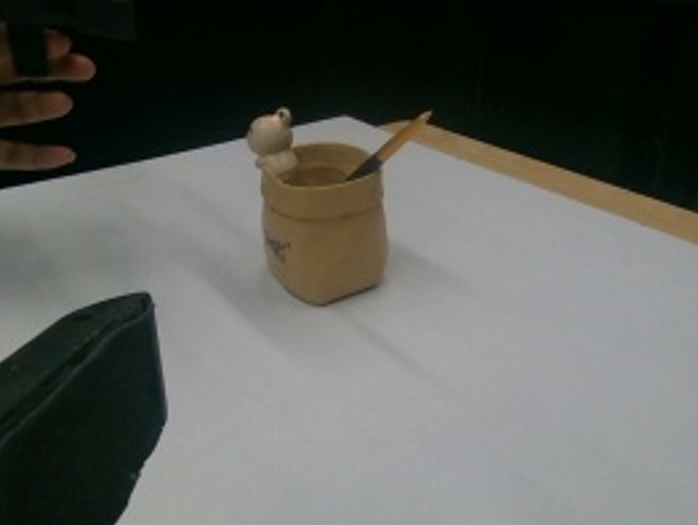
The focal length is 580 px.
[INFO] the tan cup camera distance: 0.319 metres
